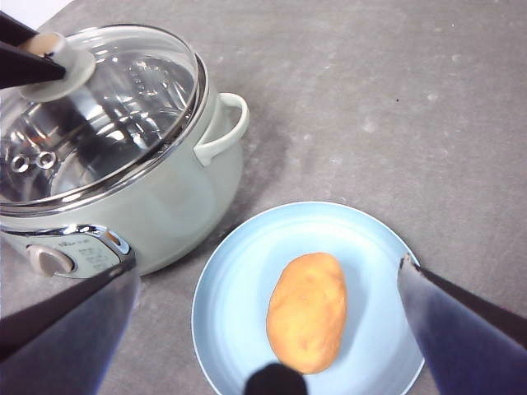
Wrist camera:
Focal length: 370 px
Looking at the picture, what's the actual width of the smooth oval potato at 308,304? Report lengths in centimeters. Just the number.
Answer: 6.0
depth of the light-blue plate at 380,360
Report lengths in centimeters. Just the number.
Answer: 29.6
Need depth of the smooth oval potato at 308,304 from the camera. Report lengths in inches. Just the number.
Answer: 10.9
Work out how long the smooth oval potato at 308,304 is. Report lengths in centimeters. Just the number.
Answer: 8.8
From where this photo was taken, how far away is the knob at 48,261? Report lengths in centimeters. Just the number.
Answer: 31.0
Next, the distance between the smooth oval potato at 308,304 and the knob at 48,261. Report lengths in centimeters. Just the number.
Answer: 21.7
